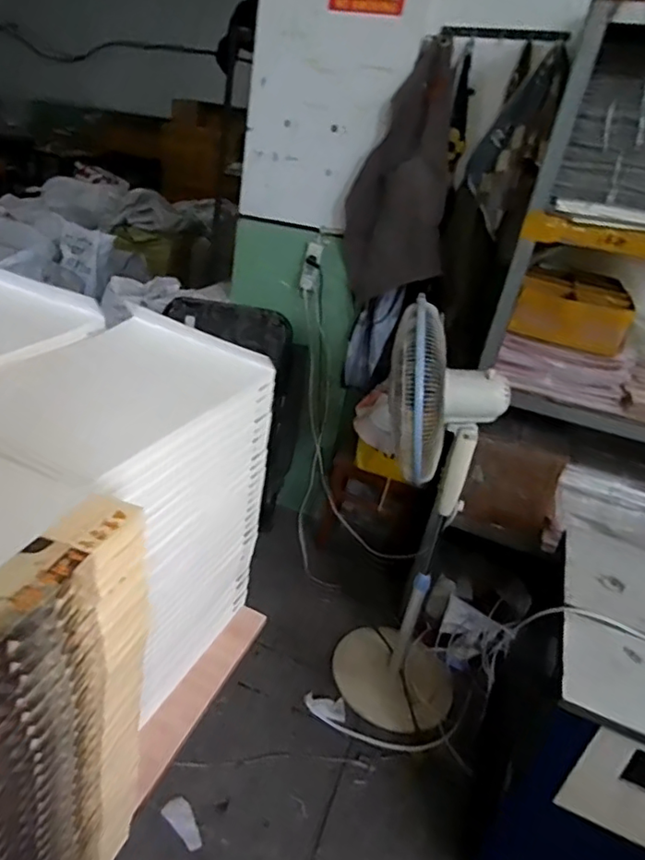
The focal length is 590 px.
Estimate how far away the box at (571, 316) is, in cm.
159.8
